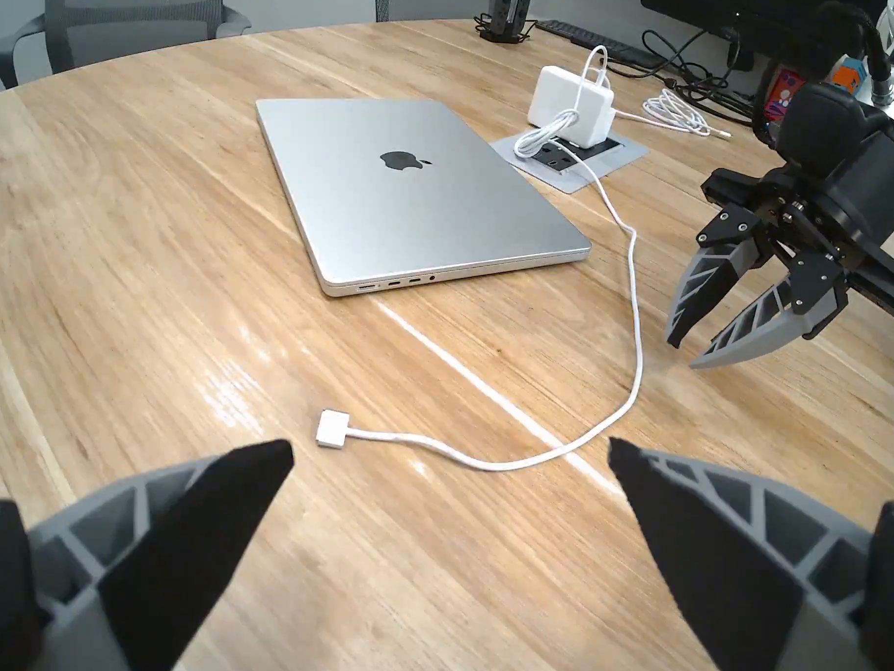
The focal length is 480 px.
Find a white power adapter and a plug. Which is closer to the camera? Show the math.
White power adapter: at (557, 86), depth ≈ 55.9 cm
Plug: at (330, 432), depth ≈ 23.3 cm
Compare the depths: 23.3 < 55.9
Answer: plug
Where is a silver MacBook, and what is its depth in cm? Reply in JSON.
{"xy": [400, 198], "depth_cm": 38.3}
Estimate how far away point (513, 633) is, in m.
0.186
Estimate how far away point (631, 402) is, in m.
0.290
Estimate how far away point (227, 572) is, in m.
0.082
